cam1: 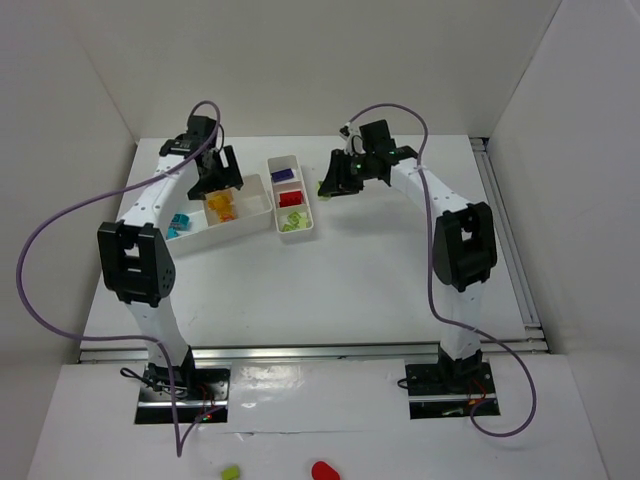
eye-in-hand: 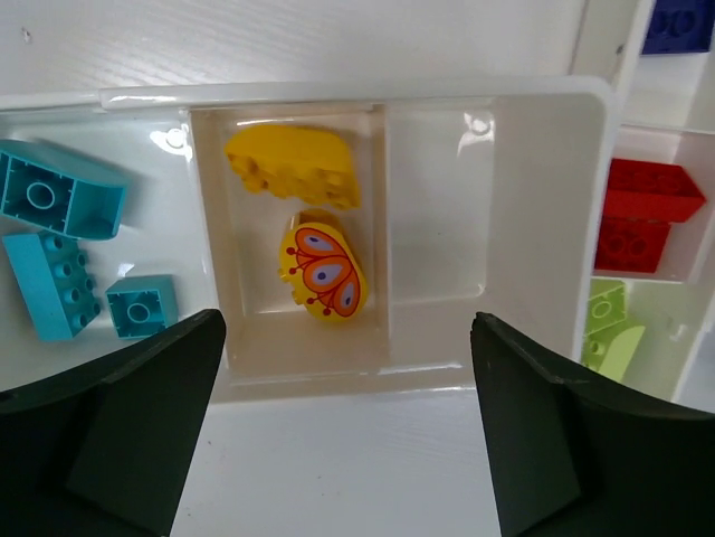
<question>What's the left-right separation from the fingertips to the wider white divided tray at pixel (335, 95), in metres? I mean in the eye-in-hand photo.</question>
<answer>0.003 to the left</answer>
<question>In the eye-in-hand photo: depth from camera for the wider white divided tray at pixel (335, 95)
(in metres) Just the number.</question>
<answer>0.165</answer>
